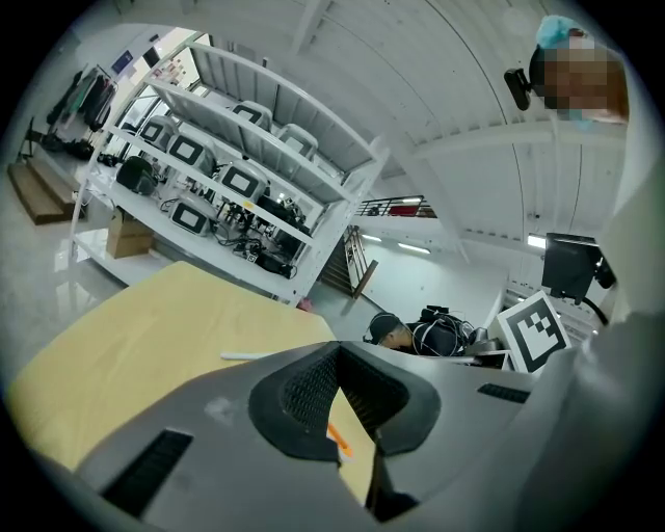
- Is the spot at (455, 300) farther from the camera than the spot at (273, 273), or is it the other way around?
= spot at (455, 300)
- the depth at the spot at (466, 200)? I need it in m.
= 2.07
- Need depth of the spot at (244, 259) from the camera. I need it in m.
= 1.15
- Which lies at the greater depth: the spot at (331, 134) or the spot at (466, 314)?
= spot at (466, 314)
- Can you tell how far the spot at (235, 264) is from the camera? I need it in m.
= 0.98
